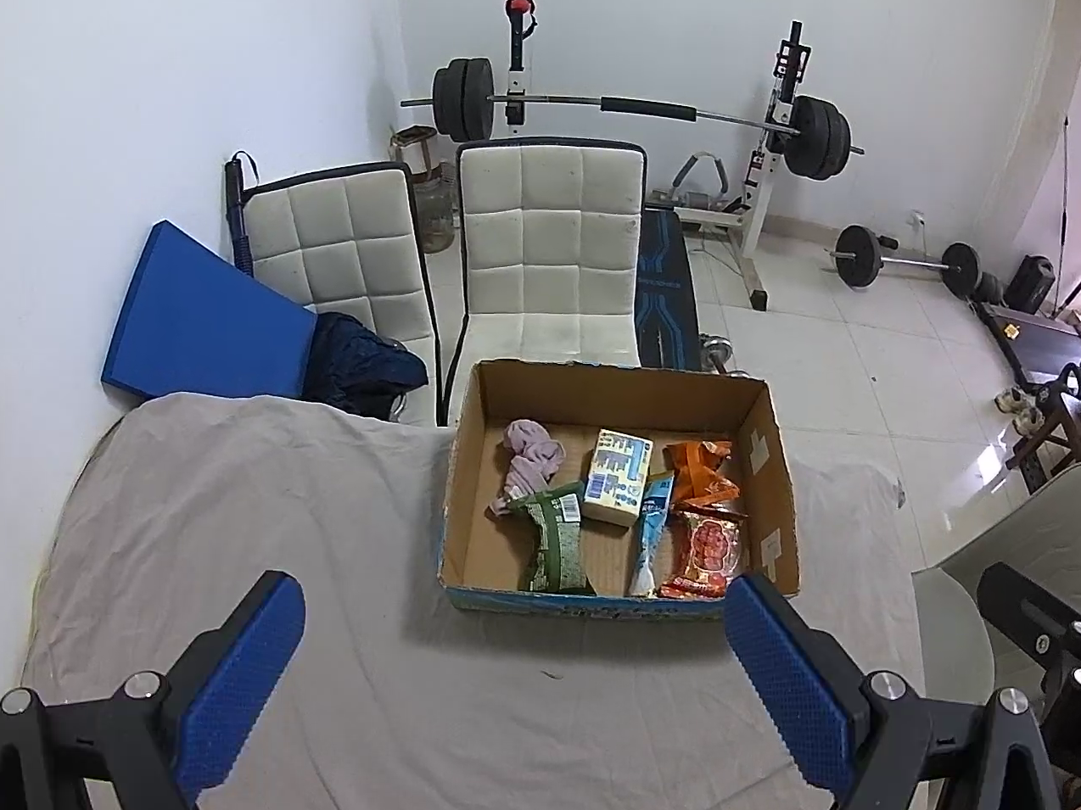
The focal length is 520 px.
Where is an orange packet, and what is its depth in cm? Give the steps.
Location: (703, 475)
Opposite edges: (696, 440), (708, 506)
Size in pixels = √((708 − 696)² + (506 − 440)²) = 67 px
Actual size ≈ 7.1 cm
Distance from the camera = focal length × actual size ÷ size in pixels = 520 × 7.1 ÷ 67 = 55.1 cm
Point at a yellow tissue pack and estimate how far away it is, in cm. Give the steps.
Location: (618, 479)
Opposite edges: (607, 523), (626, 434)
Size in pixels = √((626 − 607)² + (523 − 434)²) = 91 px
Actual size ≈ 9.7 cm
Distance from the camera = focal length × actual size ÷ size in pixels = 520 × 9.7 ÷ 91 = 55.4 cm
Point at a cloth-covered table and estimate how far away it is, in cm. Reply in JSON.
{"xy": [271, 526], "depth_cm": 53.9}
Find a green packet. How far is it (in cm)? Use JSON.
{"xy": [555, 540], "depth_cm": 48.1}
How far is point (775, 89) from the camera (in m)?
1.366
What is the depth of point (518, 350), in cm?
112.0
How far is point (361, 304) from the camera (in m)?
1.059
